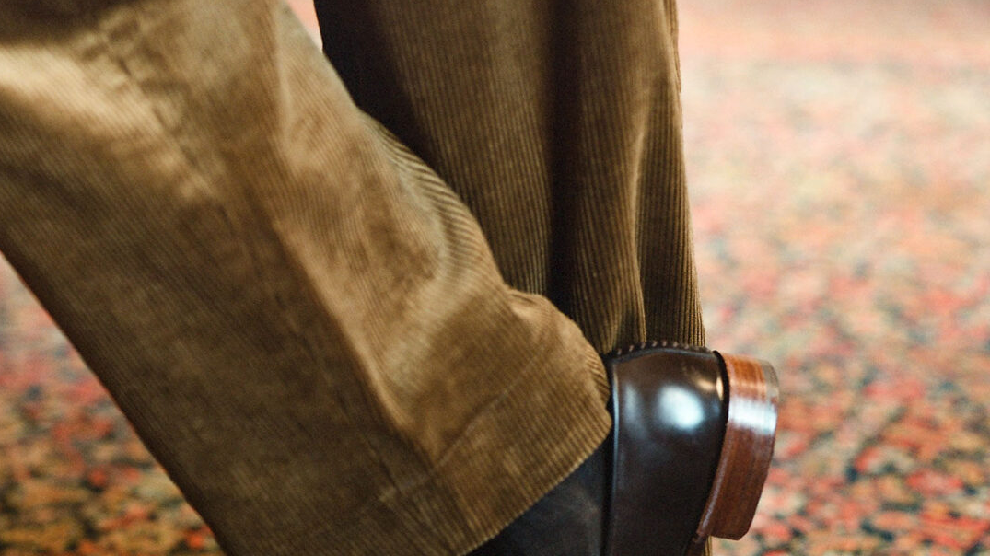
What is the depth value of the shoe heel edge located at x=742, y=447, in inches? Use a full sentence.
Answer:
The z-distance from the camera to the shoe heel edge located at x=742, y=447 is 43.1 inches.
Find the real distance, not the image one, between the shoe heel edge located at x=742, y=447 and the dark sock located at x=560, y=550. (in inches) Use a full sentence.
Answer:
distance from the shoe heel edge located at x=742, y=447 to the dark sock located at x=560, y=550 is roughly 4.2 inches
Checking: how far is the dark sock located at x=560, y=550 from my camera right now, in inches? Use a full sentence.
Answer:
The picture puts the dark sock located at x=560, y=550 at a depth of 43.3 inches.
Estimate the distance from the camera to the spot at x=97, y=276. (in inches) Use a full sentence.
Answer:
The depth of the spot at x=97, y=276 is 41.2 inches.
